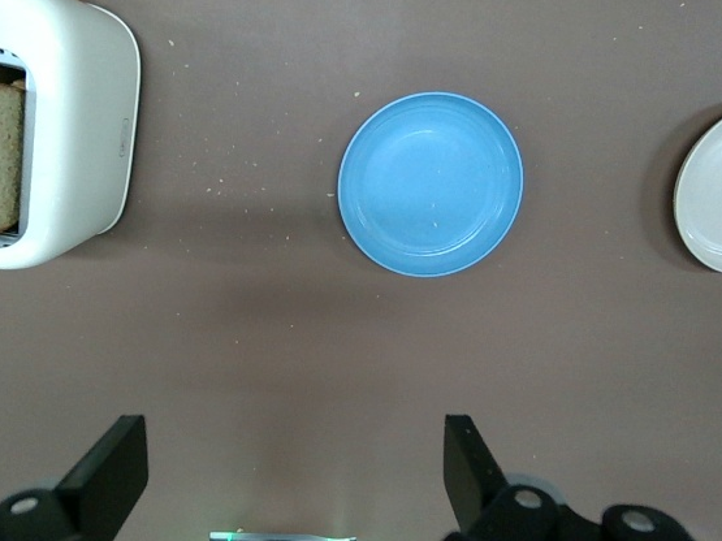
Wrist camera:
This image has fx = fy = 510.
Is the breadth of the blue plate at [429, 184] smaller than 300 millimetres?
Yes.
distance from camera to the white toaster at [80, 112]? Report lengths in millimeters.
390
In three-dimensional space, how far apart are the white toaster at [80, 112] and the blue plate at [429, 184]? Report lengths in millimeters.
345
